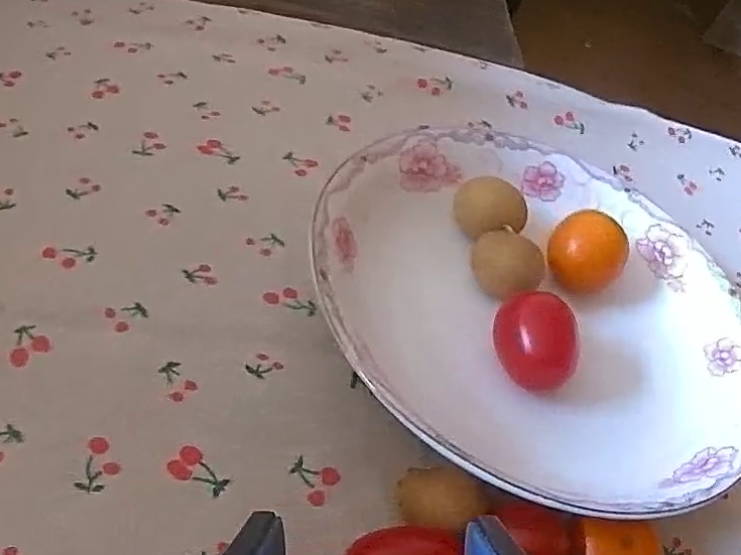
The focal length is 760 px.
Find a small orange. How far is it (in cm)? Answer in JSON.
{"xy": [586, 253], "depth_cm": 28.9}
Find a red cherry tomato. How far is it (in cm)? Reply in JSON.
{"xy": [535, 329], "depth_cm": 25.2}
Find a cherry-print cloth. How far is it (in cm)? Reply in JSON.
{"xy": [26, 329], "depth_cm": 22.6}
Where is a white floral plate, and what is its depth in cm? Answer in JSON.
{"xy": [659, 421], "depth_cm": 27.3}
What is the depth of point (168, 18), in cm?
36.5
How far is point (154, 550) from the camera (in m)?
0.199
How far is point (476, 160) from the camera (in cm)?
31.7
